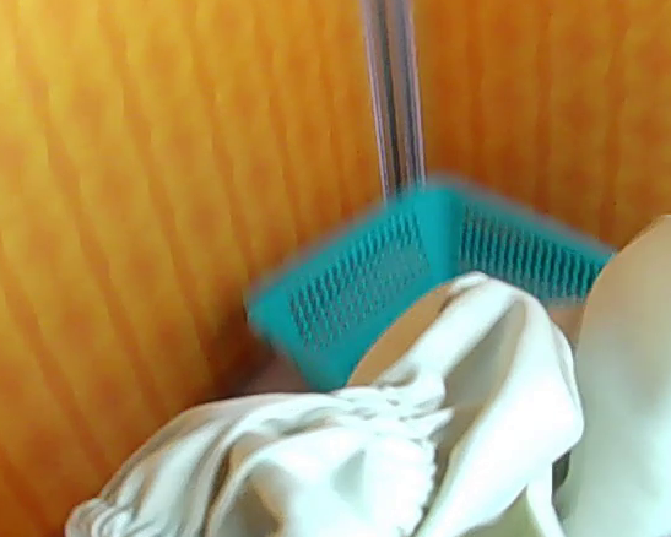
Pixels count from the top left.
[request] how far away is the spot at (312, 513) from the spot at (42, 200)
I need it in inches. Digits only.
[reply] 20.6
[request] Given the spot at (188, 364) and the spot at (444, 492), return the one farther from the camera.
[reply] spot at (188, 364)
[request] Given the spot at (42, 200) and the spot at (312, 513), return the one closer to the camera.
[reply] spot at (312, 513)
